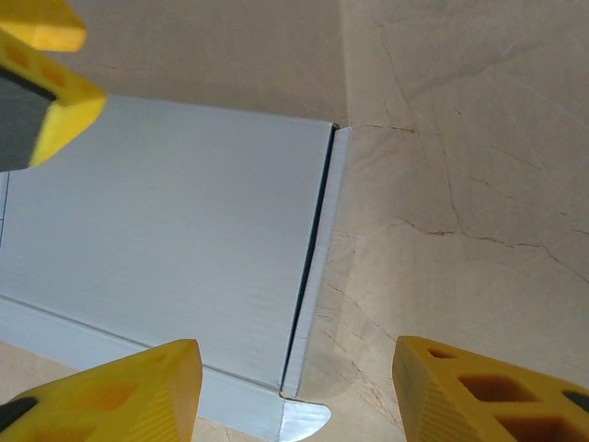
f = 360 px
From where the picture was taken, the surface at (77, 189) is about 21.5 centimetres away.
Of the surface at (121, 125) and the surface at (178, 389), the shallower in depth is the surface at (178, 389).
The z-distance from the camera to the surface at (336, 389) is 19.7 centimetres.
The surface at (424, 32) has a depth from the camera of 18.2 centimetres.
The real-world distance between the surface at (424, 32) and the surface at (121, 125) is approximately 17.2 centimetres.
The distance from the camera to the surface at (321, 31) is 19.6 centimetres.
The surface at (332, 305) is at a depth of 19.7 centimetres.
The direct distance between the surface at (336, 389) and the surface at (321, 31) works out to 19.6 centimetres.
